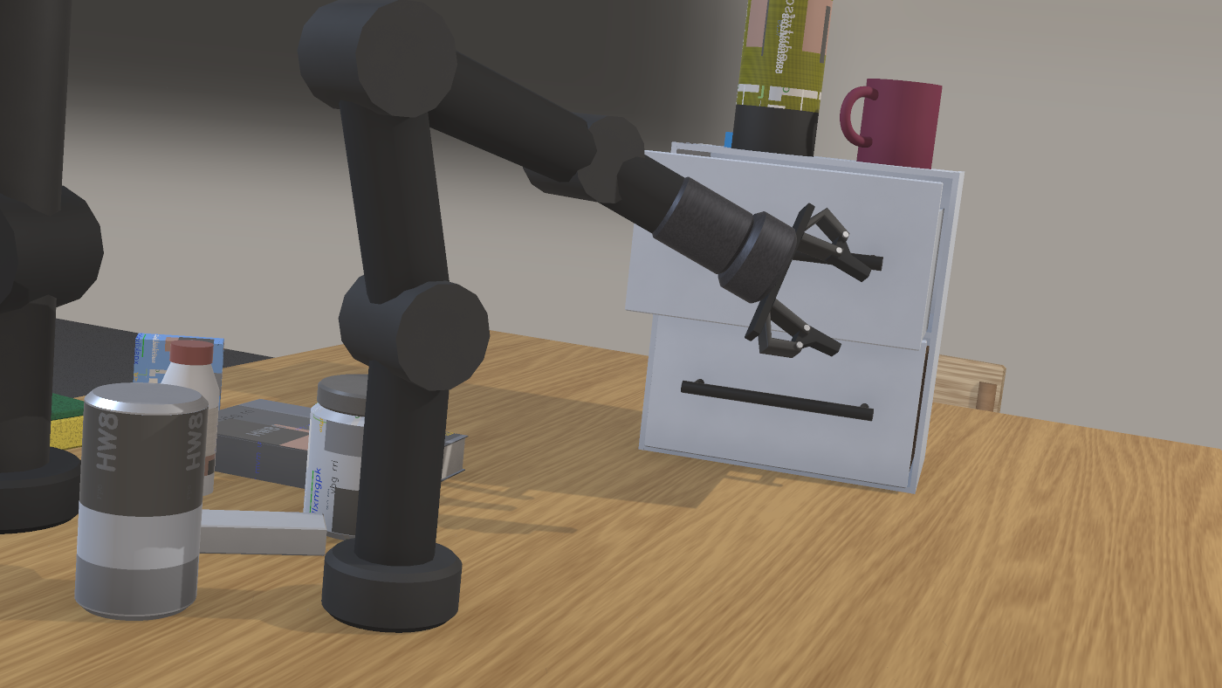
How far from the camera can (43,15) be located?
0.890m

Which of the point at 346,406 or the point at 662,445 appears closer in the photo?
the point at 346,406

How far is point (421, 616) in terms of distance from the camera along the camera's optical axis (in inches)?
32.18

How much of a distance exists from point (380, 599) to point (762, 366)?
22.24 inches

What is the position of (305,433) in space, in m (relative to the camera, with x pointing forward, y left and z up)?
(1.142, 0.242, -0.071)

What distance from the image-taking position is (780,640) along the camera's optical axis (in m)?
0.871

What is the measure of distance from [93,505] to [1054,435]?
1158 millimetres

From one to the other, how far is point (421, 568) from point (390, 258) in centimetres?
17.9

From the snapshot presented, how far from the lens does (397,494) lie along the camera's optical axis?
0.817 m

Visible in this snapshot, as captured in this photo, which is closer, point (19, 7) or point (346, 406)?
point (19, 7)

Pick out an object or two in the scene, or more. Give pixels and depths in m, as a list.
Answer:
- mug [894,122]: 1.298 m

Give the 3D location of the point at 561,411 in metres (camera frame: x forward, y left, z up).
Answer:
(1.479, 0.051, -0.069)

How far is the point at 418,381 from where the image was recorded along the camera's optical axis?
795mm

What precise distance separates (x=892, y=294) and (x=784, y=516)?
0.197 meters

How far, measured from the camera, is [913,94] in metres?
1.292

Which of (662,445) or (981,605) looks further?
(662,445)

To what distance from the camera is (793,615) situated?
920 millimetres

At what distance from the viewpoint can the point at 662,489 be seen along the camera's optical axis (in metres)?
1.204
